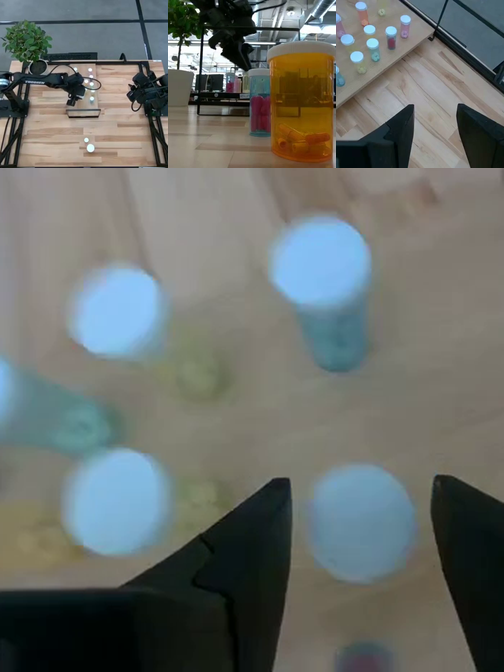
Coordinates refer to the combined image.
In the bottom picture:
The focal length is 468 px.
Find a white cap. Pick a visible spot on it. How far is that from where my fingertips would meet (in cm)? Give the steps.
Where the fingertips would meet: at (361, 498), depth ≈ 11.0 cm
White cap: at (361, 522), depth ≈ 10.5 cm
Forward = object depth - fingertip depth = 10.5 - 11.0 = -0.5 cm
Right of the fingertips ≈ -0.1 cm
Down from the fingertips ≈ 0.5 cm
Total distance = √(forward² + right² + down²) = √((-0.5)² + (-0.1)² + 0.5²) = 0.7 cm
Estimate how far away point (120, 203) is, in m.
0.266
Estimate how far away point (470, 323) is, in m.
0.179
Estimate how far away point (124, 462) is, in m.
0.117
